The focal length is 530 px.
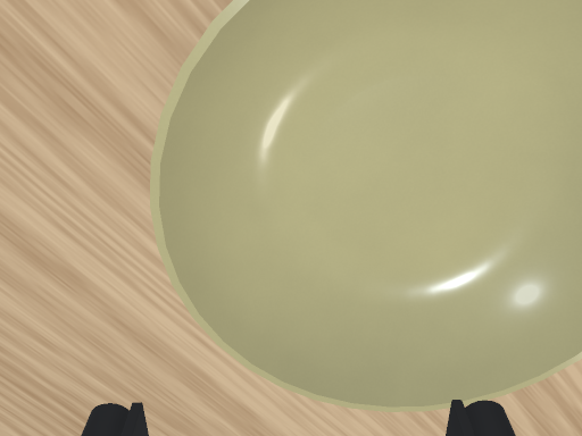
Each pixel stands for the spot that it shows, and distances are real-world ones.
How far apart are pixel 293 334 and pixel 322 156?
0.244 ft

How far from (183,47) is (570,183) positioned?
0.150 meters

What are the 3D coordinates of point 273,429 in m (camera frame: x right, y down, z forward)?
(-0.009, 0.111, 0.280)

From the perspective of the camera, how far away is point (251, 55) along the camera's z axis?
0.545 feet

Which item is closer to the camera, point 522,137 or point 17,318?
point 522,137

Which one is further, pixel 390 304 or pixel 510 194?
pixel 390 304

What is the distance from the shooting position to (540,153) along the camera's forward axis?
0.200 metres

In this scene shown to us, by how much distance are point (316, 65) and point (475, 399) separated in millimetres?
146

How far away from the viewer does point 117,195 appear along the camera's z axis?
0.214m

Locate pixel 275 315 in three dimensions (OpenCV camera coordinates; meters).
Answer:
(-0.006, 0.039, 0.217)

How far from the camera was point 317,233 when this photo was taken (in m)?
0.217

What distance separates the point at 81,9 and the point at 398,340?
17.5cm

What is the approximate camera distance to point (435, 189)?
8.18 inches

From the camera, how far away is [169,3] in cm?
17.9

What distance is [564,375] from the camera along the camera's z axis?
261 millimetres

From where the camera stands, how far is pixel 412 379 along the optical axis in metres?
0.223
